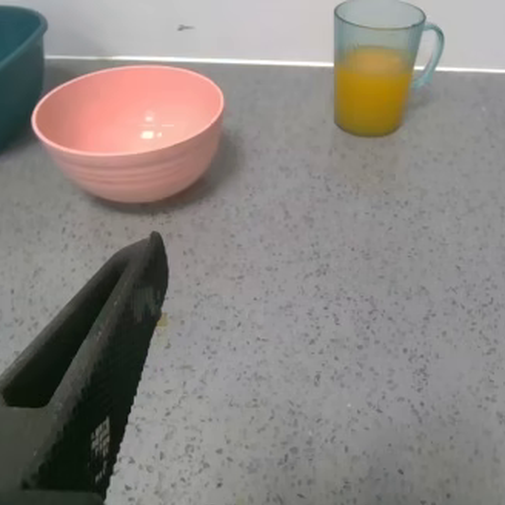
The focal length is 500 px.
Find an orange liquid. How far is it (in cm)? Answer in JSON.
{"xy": [373, 71], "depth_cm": 45.9}
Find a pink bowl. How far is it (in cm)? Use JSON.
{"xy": [127, 122], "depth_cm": 45.8}
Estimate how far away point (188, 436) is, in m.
0.279
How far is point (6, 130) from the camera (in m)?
0.467
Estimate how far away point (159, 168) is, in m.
0.373
